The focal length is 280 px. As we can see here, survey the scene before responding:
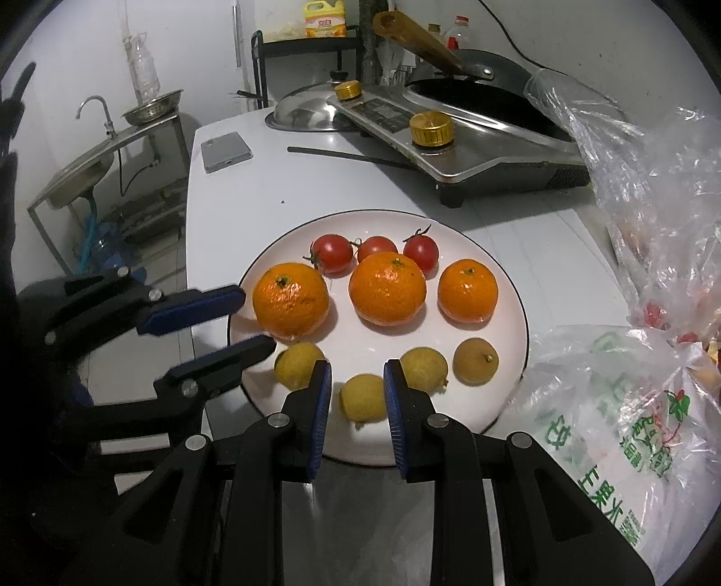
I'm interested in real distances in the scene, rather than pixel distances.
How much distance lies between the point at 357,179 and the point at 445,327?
215 millimetres

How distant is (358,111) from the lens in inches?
11.99

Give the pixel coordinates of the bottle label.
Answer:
(325, 20)

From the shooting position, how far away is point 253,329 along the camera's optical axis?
157 mm

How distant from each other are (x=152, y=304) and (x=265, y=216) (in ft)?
0.577

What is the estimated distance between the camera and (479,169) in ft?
0.617

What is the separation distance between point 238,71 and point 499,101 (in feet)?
4.135

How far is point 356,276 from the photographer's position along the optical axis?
158mm

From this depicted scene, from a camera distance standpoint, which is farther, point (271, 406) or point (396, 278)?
point (396, 278)

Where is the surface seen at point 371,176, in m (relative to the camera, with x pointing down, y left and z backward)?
(-0.141, -0.019, -0.310)

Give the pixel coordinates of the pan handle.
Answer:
(415, 38)

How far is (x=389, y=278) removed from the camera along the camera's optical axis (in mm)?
147

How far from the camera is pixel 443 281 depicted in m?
0.164

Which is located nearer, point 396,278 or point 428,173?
point 396,278

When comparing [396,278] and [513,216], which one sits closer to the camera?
[396,278]

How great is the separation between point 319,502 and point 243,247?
20.7 cm

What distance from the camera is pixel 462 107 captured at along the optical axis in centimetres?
25.0

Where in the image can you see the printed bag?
(631, 432)

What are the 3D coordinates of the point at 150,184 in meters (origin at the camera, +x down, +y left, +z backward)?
(-0.625, 1.166, -1.164)

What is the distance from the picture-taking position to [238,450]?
6.8 cm
